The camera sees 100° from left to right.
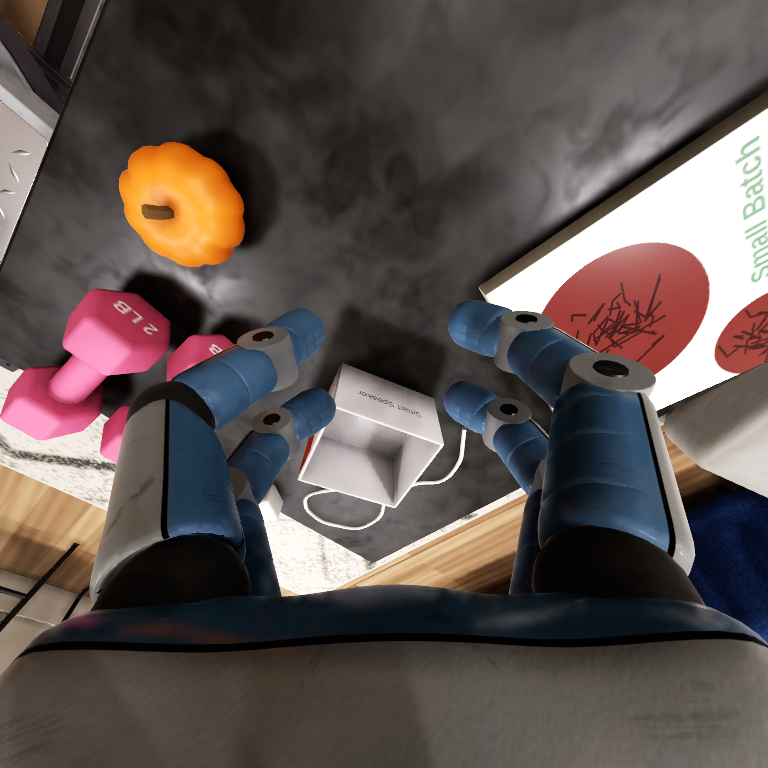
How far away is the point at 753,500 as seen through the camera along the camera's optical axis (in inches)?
35.51

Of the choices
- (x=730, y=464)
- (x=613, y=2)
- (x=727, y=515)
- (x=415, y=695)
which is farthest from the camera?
(x=727, y=515)

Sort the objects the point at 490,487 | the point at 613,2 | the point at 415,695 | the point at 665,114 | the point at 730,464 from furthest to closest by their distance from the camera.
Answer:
the point at 730,464 > the point at 490,487 > the point at 665,114 > the point at 613,2 > the point at 415,695

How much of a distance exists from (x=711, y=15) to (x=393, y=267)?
0.768 feet

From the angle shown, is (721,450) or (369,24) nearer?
(369,24)

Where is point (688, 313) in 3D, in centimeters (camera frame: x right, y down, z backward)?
(25.1, -5.8, -26.5)

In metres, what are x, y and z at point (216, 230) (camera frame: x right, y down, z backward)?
(-0.110, -0.100, -0.210)

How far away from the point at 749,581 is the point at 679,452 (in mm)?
348

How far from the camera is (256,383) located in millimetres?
93

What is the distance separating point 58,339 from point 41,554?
168.3cm

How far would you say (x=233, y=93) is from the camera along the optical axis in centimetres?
20.7

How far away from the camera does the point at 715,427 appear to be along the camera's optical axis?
49.0 centimetres

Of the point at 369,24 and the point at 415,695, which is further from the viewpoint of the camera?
the point at 369,24

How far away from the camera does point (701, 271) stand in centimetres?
24.6

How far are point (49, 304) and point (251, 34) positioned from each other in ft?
0.896

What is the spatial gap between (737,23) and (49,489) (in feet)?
5.695

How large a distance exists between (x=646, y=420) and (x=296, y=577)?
1667 millimetres

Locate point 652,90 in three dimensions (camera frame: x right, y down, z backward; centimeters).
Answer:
(17.3, -19.0, -20.7)

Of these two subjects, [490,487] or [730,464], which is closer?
[490,487]

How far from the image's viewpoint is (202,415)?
0.259 ft

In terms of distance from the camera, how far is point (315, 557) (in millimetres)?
1335

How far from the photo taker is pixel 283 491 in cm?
42.3

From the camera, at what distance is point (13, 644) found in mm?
1301
